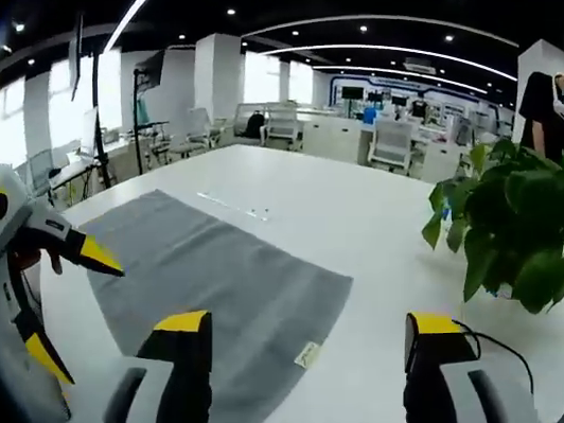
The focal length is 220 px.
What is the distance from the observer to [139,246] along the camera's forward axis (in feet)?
1.46

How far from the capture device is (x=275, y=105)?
10.437 feet

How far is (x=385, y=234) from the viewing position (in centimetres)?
47.8

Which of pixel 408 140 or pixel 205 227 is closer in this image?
pixel 205 227

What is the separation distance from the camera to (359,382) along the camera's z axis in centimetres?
19.7

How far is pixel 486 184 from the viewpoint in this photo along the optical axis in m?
0.22

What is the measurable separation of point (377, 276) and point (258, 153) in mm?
957

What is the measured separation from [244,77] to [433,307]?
635.3 centimetres

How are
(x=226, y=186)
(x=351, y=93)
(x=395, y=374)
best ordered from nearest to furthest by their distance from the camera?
1. (x=395, y=374)
2. (x=226, y=186)
3. (x=351, y=93)

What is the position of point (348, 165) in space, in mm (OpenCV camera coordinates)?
(296, -207, 962)

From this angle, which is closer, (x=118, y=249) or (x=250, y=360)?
(x=250, y=360)

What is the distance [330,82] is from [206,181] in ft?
23.61

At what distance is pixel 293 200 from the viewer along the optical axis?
25.31 inches

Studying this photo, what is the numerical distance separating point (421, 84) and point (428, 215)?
6.89 m

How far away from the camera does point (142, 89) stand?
1637mm

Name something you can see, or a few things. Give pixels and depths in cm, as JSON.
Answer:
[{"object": "grey towel", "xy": [217, 276], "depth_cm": 37.4}, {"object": "long white counter", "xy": [302, 206], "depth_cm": 61.1}]

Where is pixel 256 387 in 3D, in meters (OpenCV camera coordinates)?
(-0.036, 0.205, 0.201)

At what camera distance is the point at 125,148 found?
1.93m
